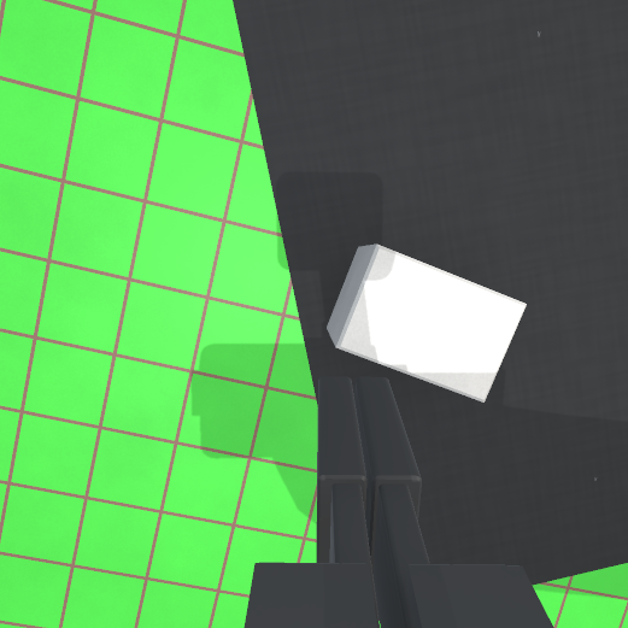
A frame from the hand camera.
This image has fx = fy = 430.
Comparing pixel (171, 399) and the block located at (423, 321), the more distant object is pixel (171, 399).
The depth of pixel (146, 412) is 20.4 cm.
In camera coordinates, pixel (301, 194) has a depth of 19.3 cm.
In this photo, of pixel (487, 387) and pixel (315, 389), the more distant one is pixel (315, 389).
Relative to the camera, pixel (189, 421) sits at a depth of 20.5 cm.
